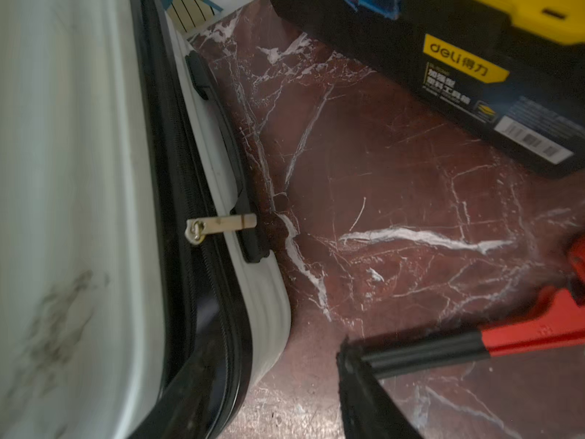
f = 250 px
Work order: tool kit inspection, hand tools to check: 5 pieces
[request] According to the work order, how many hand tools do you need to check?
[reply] The work order lists 5 pieces to check.
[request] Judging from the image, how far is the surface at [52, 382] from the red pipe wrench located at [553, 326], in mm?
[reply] Approximately 279 mm.
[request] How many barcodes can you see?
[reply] One
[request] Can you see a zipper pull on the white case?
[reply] Yes, there is one.
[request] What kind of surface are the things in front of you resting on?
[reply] A reddish-brown marble-patterned surface
